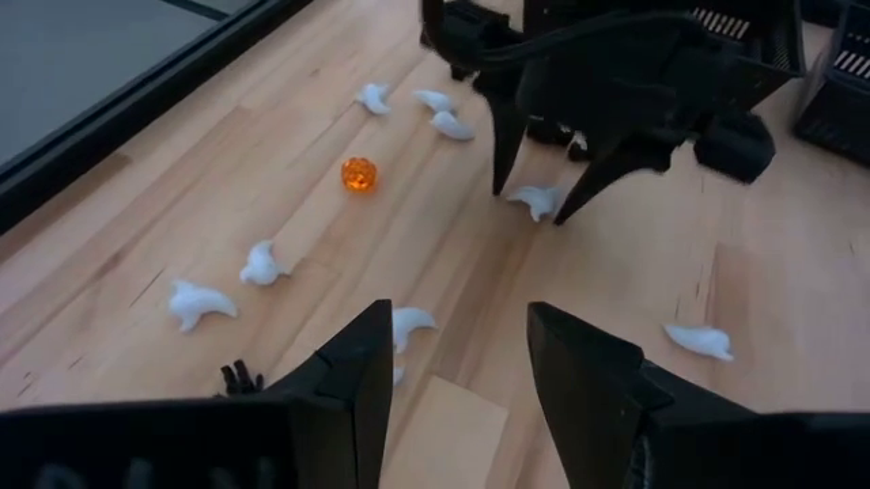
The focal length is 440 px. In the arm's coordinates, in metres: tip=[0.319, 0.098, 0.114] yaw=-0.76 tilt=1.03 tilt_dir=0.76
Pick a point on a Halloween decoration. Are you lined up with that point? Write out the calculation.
Halloween decoration: at (205, 302)
Spot straight below the gripper: (437, 451)
Error right in the image: about -0.121 m
Error up in the image: about 0.067 m
Image right, in the arm's axes = (cos(yaw), sin(yaw)) = (cos(-0.76), sin(-0.76)) = (0.725, -0.689)
Image up, in the arm's axes = (-sin(yaw), cos(yaw)) = (0.689, 0.725)
Move = error right * image right + error up * image up = -0.121 * (0.725, -0.689) + 0.067 * (0.689, 0.725) = (-0.042, 0.132) m
Target = tip + move = (0.319, 0.098) + (-0.042, 0.132) = (0.277, 0.230) m
Distance to move = sqrt((-0.042)^2 + 0.132^2) = 0.139 m
Lined up (within 0.02 m)? 0.139 >= 0.02, so no
